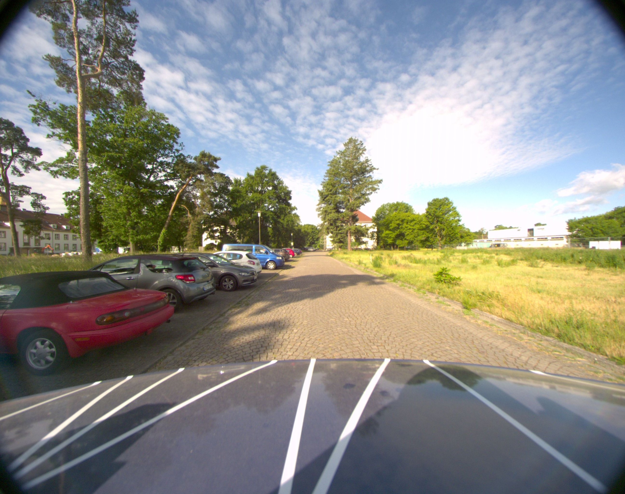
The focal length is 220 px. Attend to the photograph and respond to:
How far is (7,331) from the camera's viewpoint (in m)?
2.71

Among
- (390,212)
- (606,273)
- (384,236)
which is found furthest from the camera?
(390,212)

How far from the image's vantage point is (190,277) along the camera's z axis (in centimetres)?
574

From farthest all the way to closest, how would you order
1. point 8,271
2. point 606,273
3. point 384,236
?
point 384,236 → point 606,273 → point 8,271

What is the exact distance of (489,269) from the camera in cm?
1315

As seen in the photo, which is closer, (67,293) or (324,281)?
(67,293)

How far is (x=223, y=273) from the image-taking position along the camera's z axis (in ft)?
26.9

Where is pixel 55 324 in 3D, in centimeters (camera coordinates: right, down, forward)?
(-327, 95, 278)

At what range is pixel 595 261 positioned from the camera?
13.0m

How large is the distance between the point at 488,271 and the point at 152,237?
46.0 m

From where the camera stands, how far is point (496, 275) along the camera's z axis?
1167cm

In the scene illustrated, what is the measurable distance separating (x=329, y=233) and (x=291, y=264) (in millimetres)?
36803

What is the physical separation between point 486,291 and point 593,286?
15.5 ft

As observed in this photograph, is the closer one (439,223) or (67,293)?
(67,293)

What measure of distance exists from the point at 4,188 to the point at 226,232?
33.5m

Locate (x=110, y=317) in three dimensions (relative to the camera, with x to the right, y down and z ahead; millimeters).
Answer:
(-2863, 953, 3091)

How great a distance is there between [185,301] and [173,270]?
2.82 feet

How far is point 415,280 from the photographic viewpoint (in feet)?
31.1

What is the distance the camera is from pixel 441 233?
4671cm

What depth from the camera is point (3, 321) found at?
281 centimetres

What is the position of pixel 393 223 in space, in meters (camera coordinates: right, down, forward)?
(21.83, -7.02, 59.86)

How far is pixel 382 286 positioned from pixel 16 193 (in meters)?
57.0
